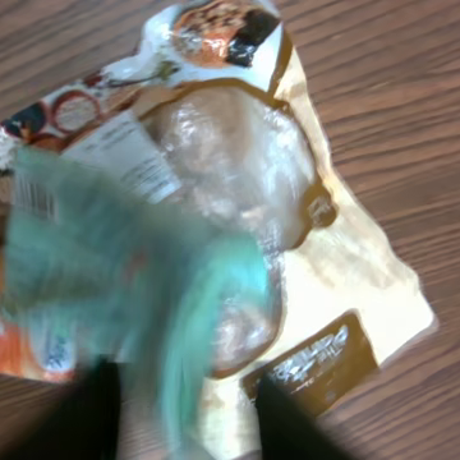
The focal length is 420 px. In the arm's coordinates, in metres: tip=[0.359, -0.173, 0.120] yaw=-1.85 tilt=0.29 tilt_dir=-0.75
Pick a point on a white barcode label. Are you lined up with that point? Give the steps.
White barcode label: pixel (120, 151)
Spot straight below the gripper: (148, 249)
Gap right in the picture ≈ -0.013 m
Gap up in the picture ≈ 0.050 m
Picture right, in the arm's axes = (cos(yaw), sin(yaw)) = (cos(-1.85), sin(-1.85)) = (-0.276, -0.961)
Picture up, in the arm's axes = (-sin(yaw), cos(yaw)) = (0.961, -0.276)
Move = gap right × picture right + gap up × picture up = -0.013 × (-0.276, -0.961) + 0.050 × (0.961, -0.276) = (0.052, -0.001) m
Goal = tip + move = (0.359, -0.173) + (0.052, -0.001) = (0.411, -0.174) m
Length of the move = √(0.052² + (-0.001)²) = 0.052 m
Lined up (within 0.02 m)? 0.052 ≥ 0.02, so no
